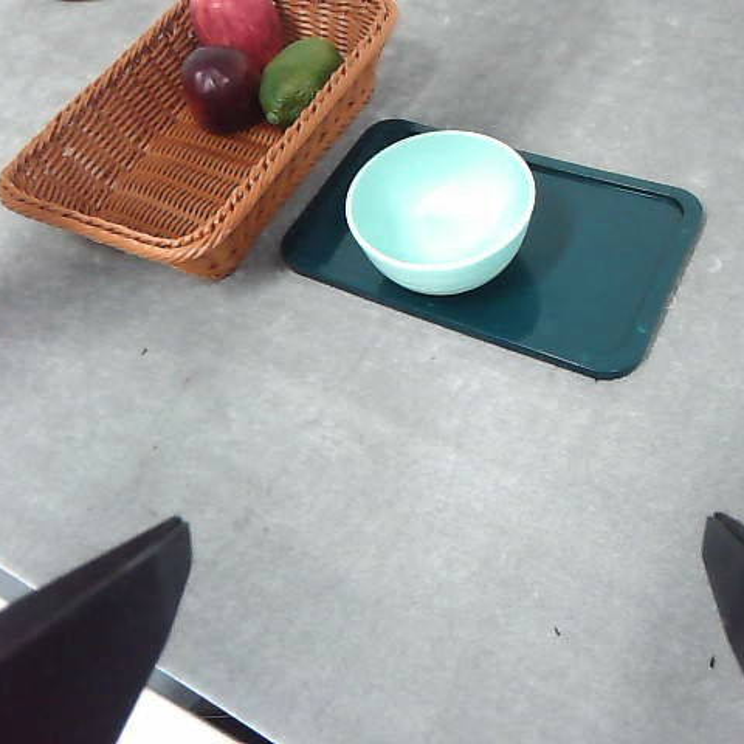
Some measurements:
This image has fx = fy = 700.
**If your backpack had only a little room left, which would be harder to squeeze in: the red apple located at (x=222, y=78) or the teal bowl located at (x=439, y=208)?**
the teal bowl

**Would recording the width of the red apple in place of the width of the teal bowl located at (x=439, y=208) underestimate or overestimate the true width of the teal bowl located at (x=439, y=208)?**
underestimate

